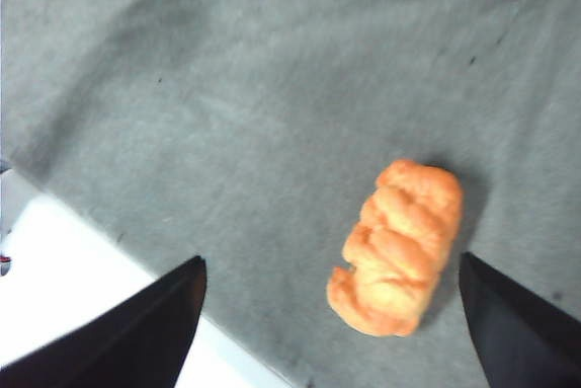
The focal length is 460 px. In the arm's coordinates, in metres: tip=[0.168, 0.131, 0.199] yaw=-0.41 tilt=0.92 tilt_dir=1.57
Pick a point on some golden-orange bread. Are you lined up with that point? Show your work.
Golden-orange bread: at (399, 244)
Where the gripper would land if it went straight down: (471, 330)
Gap right in the picture ≈ -0.028 m
Gap up in the picture ≈ 0.044 m
Picture right, in the arm's axes = (cos(yaw), sin(yaw)) = (cos(-0.41), sin(-0.41)) = (0.917, -0.399)
Picture up, in the arm's axes = (-sin(yaw), cos(yaw)) = (0.399, 0.917)
Move = gap right × picture right + gap up × picture up = -0.028 × (0.917, -0.399) + 0.044 × (0.399, 0.917) = (-0.008, 0.052) m
Target = tip + move = (0.168, 0.131) + (-0.008, 0.052) = (0.160, 0.183) m
Length of the move = √((-0.008)² + 0.052²) = 0.053 m
Lined up (within 0.02 m)? 0.053 ≥ 0.02, so no
